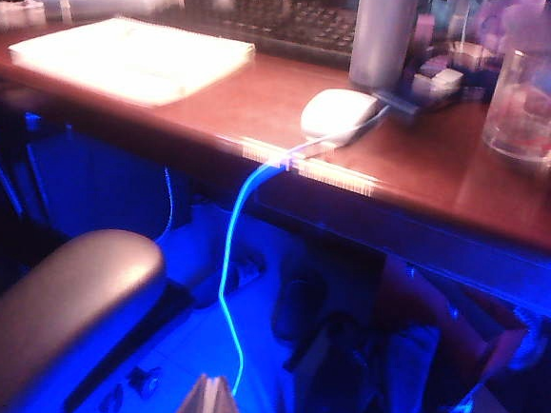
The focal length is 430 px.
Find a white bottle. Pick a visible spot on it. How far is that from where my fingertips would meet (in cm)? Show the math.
Where the fingertips would meet: pixel (212, 382), depth ~ 9.5 cm
White bottle: pixel (389, 1), depth ~ 49.3 cm
Ahead = object depth - fingertip depth = 49.3 - 9.5 = 39.8 cm
Right of the fingertips ~ 16.3 cm
Down from the fingertips ~ -27.4 cm
Distance = sqrt(ahead**2 + right**2 + down**2) = sqrt(39.8**2 + 16.3**2 + (-27.4)**2) = 51.0 cm
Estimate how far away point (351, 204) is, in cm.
38.8
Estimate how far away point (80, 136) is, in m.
0.611
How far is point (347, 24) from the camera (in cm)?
68.5
